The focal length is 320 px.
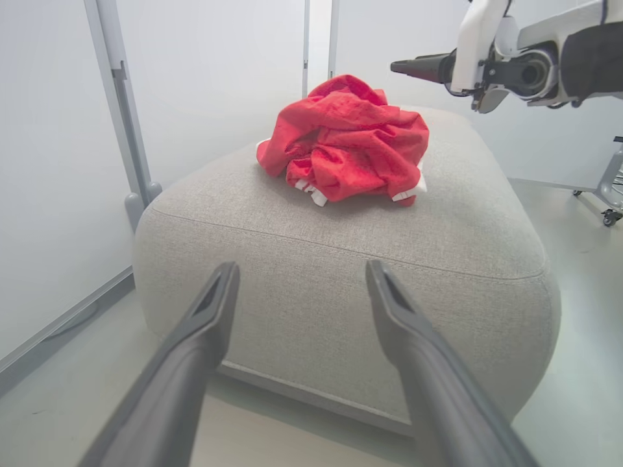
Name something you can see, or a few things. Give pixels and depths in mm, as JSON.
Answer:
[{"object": "seat", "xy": [477, 226], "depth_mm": 363}, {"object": "clothing", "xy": [346, 140], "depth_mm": 358}]

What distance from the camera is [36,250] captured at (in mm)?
536

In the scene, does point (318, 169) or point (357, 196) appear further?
point (357, 196)

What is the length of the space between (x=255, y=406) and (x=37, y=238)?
481 millimetres

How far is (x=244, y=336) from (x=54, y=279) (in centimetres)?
43.0

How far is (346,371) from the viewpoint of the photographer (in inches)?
15.10

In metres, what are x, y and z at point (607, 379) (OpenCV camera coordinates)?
(0.580, 0.286, 0.584)

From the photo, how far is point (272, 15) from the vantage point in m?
1.18

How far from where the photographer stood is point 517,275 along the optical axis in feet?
1.05

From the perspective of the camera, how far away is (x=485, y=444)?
1.90 inches

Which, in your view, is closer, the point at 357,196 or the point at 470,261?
the point at 470,261

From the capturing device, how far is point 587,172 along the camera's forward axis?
4.019 feet

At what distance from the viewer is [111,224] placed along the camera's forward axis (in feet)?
2.25

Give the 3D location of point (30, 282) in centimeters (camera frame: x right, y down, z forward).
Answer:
(-49.5, 8.6, 53.4)

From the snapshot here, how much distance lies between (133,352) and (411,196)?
60.8cm

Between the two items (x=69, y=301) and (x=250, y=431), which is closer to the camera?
(x=250, y=431)

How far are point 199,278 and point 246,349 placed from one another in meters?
0.12

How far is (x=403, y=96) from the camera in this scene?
133.6 centimetres
